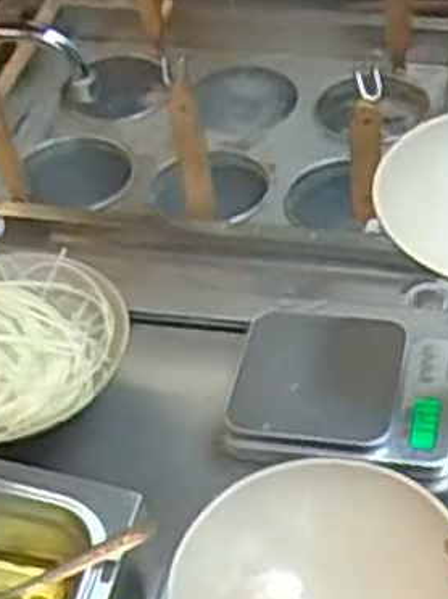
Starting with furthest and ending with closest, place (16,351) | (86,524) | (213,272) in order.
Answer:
(213,272)
(16,351)
(86,524)

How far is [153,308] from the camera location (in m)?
1.057

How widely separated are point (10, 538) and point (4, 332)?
20.9 cm

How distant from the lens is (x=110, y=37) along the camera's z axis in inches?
55.47

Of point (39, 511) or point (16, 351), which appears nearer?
point (39, 511)

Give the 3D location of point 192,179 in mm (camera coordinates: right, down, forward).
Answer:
(-30, -119, 1124)

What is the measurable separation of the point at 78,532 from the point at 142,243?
39.3cm

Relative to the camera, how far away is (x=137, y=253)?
1084mm

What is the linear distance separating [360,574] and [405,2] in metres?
0.831

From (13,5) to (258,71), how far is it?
354mm

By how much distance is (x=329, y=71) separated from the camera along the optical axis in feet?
4.420

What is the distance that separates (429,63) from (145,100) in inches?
13.89

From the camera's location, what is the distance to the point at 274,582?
76.4 cm

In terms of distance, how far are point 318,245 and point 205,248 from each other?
0.358 feet

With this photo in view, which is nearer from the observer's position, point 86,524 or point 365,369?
point 86,524

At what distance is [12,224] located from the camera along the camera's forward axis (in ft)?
3.673

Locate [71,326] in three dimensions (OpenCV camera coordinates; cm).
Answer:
(-13.0, 2.4, 96.4)

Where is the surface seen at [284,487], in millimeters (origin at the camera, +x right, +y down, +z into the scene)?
(44, 139, 806)

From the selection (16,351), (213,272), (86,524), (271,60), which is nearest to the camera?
(86,524)

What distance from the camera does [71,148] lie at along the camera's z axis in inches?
48.89

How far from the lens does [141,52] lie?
1331 millimetres

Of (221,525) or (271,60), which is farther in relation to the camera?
(271,60)

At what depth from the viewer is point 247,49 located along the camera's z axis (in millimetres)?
1351
